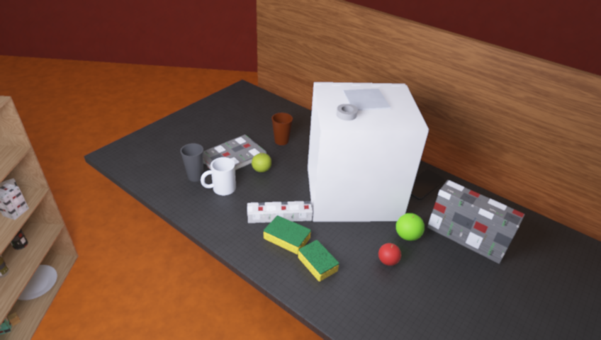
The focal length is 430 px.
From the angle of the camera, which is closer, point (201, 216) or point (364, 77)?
point (201, 216)

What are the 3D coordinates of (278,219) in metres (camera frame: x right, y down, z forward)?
(-0.065, 0.145, 1.256)

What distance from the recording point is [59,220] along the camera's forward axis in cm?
207.2

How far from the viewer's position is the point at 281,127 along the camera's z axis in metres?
1.54

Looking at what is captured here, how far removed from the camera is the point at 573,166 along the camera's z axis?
135.6cm

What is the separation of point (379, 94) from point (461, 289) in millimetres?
575

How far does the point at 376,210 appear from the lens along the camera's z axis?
1.29 metres

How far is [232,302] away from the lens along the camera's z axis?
2.08 m

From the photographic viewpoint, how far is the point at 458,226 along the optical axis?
4.047 feet

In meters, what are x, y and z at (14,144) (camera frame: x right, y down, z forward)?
(-1.180, -0.107, 1.791)

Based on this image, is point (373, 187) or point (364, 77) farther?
point (364, 77)

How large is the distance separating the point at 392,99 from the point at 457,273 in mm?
513

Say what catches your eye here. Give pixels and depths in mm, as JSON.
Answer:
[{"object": "box", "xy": [279, 210], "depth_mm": 1282}, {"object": "mug", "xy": [222, 178], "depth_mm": 1333}, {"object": "book", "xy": [234, 151], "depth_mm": 1525}]

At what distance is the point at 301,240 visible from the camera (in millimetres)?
1199

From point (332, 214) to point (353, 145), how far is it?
257 mm

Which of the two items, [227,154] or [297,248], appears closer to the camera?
[297,248]

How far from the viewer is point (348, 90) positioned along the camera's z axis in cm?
125.5

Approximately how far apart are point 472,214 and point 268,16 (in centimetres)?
119.2
